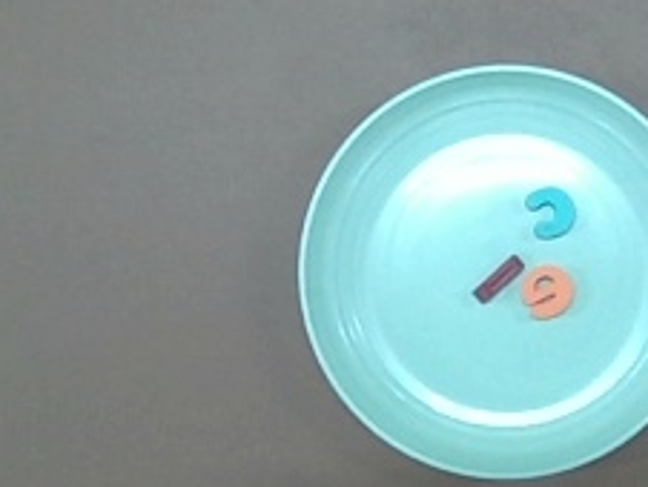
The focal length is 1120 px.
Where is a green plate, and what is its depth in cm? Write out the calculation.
Location: (422, 342)
Opposite edges: (506, 67), (506, 479)
Apparent size = 479 - 67 = 412 px
Real size ~ 19.7 cm
Depth = focal length * real size / apparent size = 1120 * 19.7 / 412 = 53.6 cm
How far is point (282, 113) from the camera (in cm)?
54.6
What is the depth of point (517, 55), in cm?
54.2
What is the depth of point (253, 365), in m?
0.561
